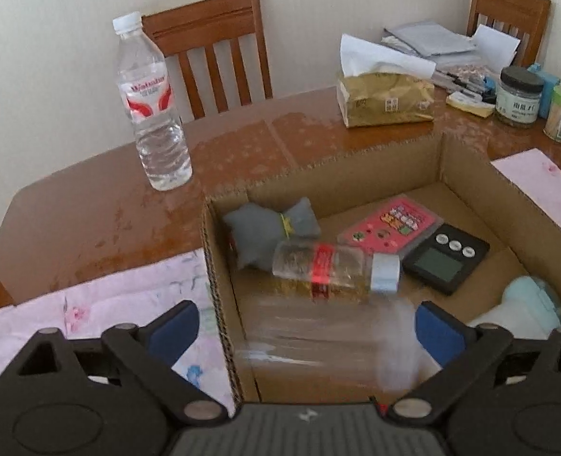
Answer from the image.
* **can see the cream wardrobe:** N
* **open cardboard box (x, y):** 469,168
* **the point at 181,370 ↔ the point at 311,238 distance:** 0.150 meters
